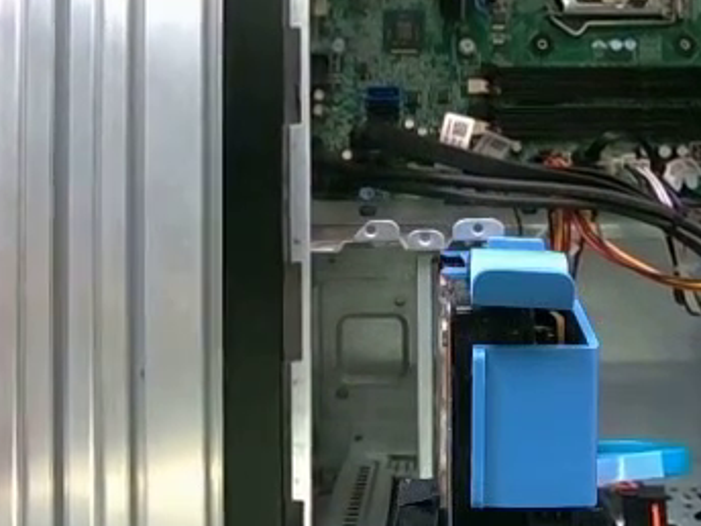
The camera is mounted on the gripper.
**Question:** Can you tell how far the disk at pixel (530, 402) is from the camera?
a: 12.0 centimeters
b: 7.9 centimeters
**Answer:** a: 12.0 centimeters

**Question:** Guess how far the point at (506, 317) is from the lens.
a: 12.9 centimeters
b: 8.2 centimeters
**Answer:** a: 12.9 centimeters

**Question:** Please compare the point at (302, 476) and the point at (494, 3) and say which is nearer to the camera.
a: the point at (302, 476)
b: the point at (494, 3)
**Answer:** a: the point at (302, 476)

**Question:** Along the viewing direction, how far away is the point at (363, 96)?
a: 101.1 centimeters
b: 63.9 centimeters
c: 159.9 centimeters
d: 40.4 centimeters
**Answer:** d: 40.4 centimeters

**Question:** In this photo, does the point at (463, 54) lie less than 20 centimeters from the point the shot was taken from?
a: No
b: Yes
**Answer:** a: No

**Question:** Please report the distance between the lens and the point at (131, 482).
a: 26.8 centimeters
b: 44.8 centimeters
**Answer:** b: 44.8 centimeters

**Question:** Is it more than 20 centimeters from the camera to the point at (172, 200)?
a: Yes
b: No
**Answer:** a: Yes

